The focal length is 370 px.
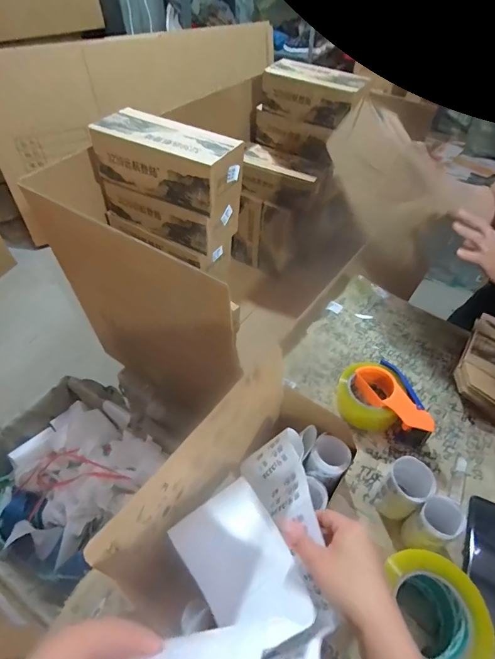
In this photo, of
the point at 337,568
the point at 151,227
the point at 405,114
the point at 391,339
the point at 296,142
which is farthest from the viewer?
the point at 296,142

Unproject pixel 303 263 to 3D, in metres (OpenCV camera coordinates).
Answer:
(0.228, -0.269, 1.490)

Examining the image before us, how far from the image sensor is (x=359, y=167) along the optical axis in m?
0.85

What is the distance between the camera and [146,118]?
2.901ft

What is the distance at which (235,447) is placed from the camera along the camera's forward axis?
500 millimetres

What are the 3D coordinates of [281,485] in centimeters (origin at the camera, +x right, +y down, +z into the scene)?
(4.2, 19.7, 46.3)

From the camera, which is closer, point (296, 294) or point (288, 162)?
point (288, 162)

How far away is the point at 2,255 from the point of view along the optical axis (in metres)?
2.16

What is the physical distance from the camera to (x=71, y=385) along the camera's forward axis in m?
1.05

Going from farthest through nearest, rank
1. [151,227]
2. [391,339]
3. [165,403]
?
[165,403], [151,227], [391,339]

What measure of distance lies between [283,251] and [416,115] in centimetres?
61.2

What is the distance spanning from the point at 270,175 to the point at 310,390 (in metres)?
0.85

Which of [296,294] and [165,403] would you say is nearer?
[165,403]

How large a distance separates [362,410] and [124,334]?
0.66 meters

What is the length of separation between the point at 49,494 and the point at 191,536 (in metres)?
0.72

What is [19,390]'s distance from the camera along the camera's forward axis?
155.7 centimetres

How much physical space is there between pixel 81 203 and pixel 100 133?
0.26m

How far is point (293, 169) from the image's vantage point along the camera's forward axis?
130.9 cm

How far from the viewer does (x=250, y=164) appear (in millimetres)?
1251

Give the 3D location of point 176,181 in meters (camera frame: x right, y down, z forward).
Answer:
(-0.150, -0.313, 0.773)

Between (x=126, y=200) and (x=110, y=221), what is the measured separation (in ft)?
0.54

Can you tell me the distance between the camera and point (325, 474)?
489 mm
